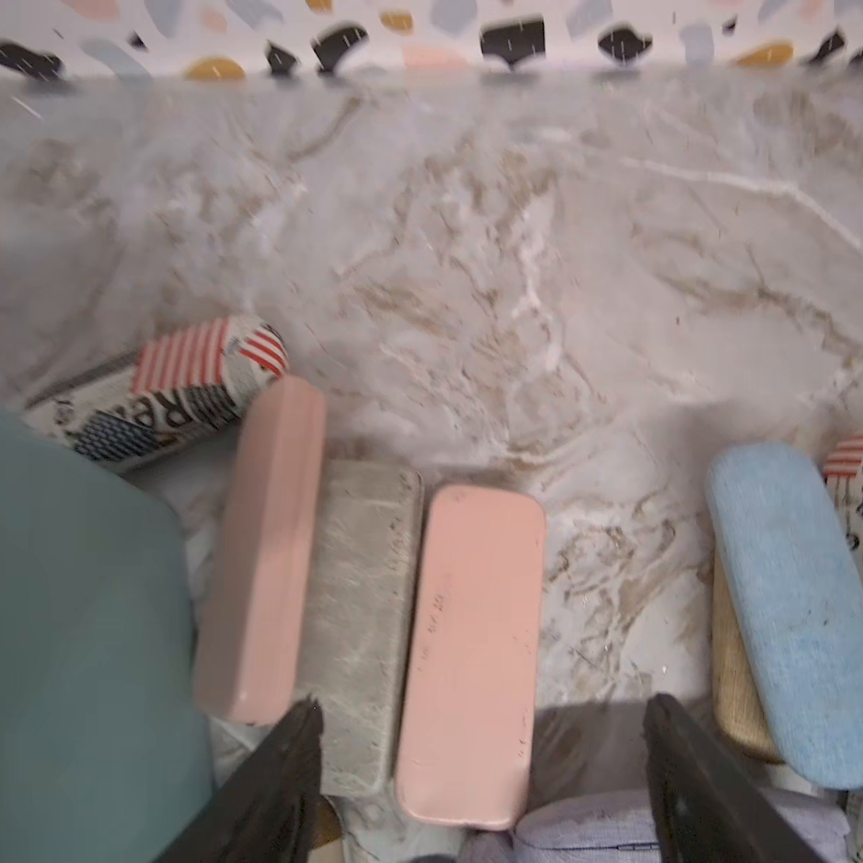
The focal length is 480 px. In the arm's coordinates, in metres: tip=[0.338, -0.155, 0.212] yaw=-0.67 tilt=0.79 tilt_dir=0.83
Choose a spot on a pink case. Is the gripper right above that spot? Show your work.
Pink case: pixel (472, 663)
Going straight down, the gripper lands at: (456, 658)
Offset right in the image: about 0.008 m
Offset up in the image: about -0.002 m
Image right, in the arm's axes = (cos(yaw), sin(yaw)) = (cos(-0.67), sin(-0.67)) = (0.784, -0.621)
Image up, in the arm's axes = (-sin(yaw), cos(yaw)) = (0.621, 0.784)
Move = offset right * image right + offset up * image up = 0.008 * (0.784, -0.621) + (-0.002) * (0.621, 0.784) = (0.005, -0.007) m
New position = tip + move = (0.338, -0.155) + (0.005, -0.007) = (0.343, -0.162) m
Distance to move = sqrt(0.005^2 + (-0.007)^2) = 0.009 m
Lined up (within 0.02 m)? 0.009 < 0.02, so yes
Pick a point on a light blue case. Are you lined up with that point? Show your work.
Light blue case: pixel (807, 627)
Going straight down, the gripper lands at: (456, 658)
Offset right in the image: about 0.170 m
Offset up in the image: about 0.015 m
Image right, in the arm's axes = (cos(yaw), sin(yaw)) = (cos(-0.67), sin(-0.67)) = (0.784, -0.621)
Image up, in the arm's axes = (-sin(yaw), cos(yaw)) = (0.621, 0.784)
Move = offset right * image right + offset up * image up = 0.170 * (0.784, -0.621) + 0.015 * (0.621, 0.784) = (0.143, -0.094) m
New position = tip + move = (0.338, -0.155) + (0.143, -0.094) = (0.481, -0.249) m
Distance to move = sqrt(0.143^2 + (-0.094)^2) = 0.171 m
Lined up (within 0.02 m)? 0.171 >= 0.02, so no
